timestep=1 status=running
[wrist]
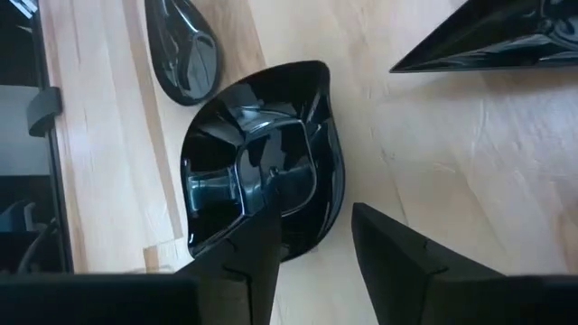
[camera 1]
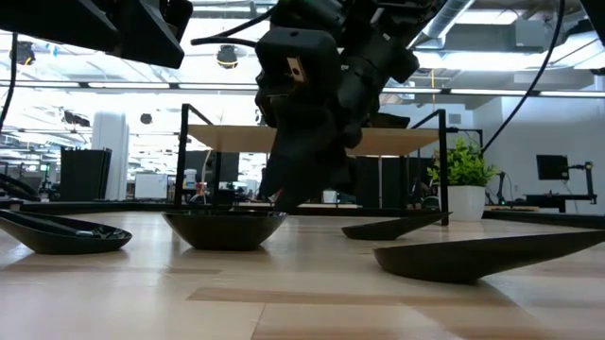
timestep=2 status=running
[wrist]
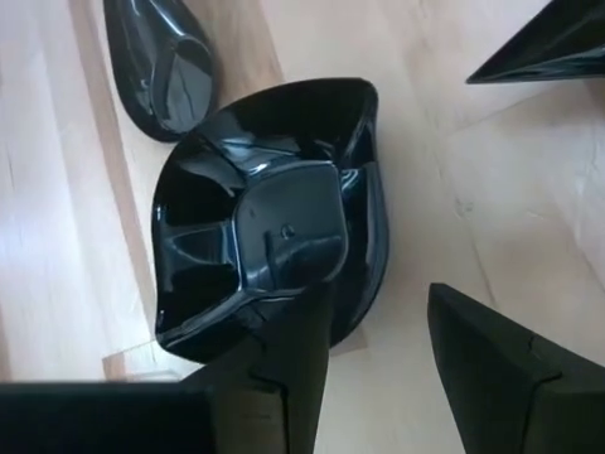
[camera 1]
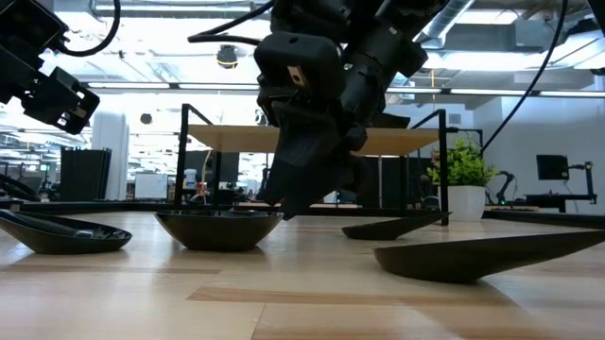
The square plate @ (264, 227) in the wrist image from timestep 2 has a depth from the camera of 12.6 cm.
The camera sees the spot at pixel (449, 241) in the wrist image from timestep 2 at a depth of 12.4 cm.
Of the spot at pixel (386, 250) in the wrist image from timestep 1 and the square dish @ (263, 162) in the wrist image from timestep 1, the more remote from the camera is the square dish @ (263, 162) in the wrist image from timestep 1.
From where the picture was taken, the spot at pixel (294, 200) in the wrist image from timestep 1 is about 11.2 cm away.
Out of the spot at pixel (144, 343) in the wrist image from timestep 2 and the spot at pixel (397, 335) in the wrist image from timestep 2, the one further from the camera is the spot at pixel (144, 343) in the wrist image from timestep 2.
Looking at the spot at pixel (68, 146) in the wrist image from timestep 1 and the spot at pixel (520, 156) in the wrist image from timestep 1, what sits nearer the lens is the spot at pixel (520, 156) in the wrist image from timestep 1.
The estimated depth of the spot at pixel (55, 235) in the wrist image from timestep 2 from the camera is 22.8 cm.
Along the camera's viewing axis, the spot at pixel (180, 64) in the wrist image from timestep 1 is 17.9 cm out.
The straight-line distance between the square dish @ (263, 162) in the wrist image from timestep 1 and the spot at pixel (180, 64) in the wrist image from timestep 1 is 10.4 cm.
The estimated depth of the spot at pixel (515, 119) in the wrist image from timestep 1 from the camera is 10.7 cm.
